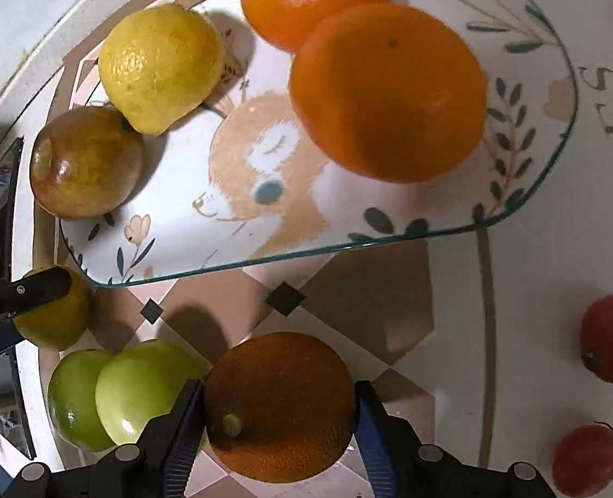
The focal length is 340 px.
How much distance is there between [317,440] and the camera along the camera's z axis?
0.087 meters

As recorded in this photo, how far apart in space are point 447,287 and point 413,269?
0.047 ft

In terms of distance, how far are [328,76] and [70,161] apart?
122 mm

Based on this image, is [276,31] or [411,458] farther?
[276,31]

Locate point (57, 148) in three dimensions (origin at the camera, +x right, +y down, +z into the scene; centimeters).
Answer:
(-11.5, -5.3, 12.4)

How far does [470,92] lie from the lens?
77 mm

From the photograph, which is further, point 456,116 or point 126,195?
point 126,195

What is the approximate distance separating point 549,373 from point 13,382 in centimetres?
45.6

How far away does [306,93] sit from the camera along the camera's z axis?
0.297 feet

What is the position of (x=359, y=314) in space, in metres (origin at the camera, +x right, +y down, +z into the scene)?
(0.020, 0.025, 0.128)

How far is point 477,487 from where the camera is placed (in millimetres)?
57

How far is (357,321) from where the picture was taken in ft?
0.419

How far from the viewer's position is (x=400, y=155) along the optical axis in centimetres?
8.7

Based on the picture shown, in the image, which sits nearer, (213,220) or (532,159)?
(532,159)

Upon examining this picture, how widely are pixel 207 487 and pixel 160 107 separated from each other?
194mm

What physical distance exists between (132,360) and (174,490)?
3.25 inches

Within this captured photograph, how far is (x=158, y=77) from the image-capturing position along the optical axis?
11.8 cm

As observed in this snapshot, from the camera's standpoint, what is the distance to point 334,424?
0.297 feet

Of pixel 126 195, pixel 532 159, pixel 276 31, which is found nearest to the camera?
pixel 532 159

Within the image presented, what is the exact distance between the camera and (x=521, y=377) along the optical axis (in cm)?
10.1

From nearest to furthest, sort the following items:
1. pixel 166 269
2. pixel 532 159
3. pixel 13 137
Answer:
pixel 532 159, pixel 166 269, pixel 13 137

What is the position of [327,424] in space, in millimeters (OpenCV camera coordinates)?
(7, 51, 89)

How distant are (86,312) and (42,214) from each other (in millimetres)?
140
